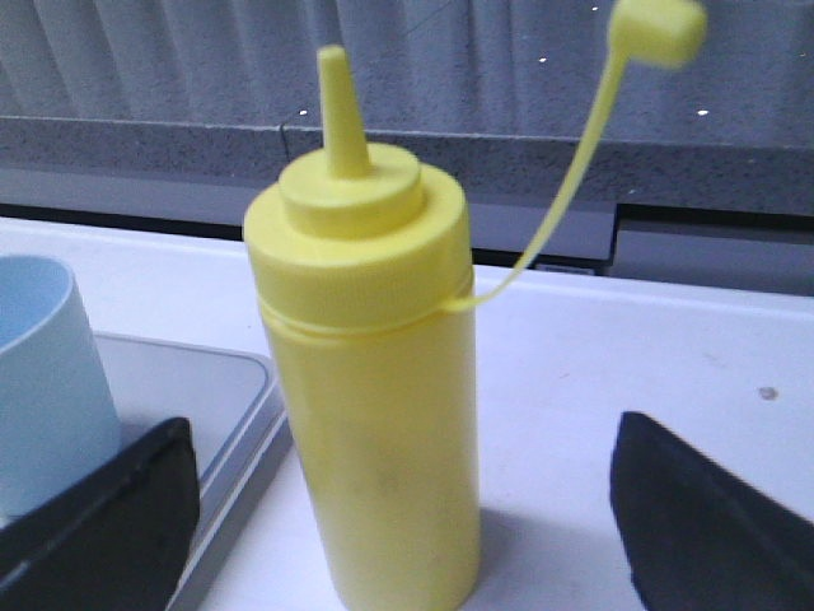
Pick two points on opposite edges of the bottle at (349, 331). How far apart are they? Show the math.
Physical size ≈ 5.6 cm
Endpoints: (269, 339), (473, 320)
Size in the image = √((473 - 269)² + (339 - 320)²) = 205 px
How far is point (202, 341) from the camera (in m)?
0.406
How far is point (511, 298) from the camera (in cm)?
40.7
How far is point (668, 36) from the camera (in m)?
0.091
